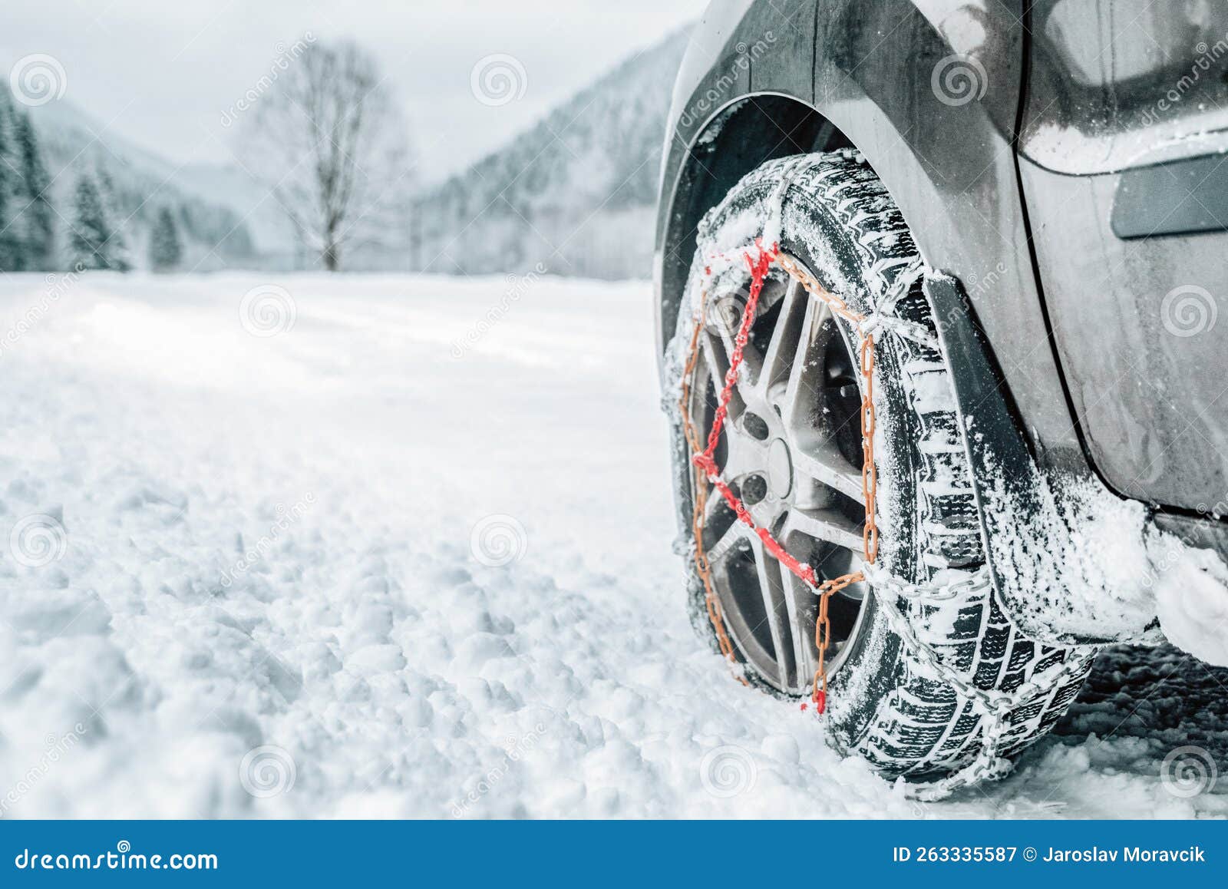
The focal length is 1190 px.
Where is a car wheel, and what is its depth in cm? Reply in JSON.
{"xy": [814, 490], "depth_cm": 133.2}
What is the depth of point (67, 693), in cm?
109.6
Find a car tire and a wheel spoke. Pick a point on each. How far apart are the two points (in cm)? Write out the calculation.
Car tire: at (912, 499), depth ≈ 114.2 cm
Wheel spoke: at (775, 610), depth ≈ 143.6 cm
Offset across the image ≈ 17.4 cm
Depth offset = 143.6 − 114.2 = 29.4 cm
Distance = √(offset across the image² + depth offset²) = √(17.4² + 29.4²) = 34.2 cm
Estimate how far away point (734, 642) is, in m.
1.534
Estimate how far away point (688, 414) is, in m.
1.573
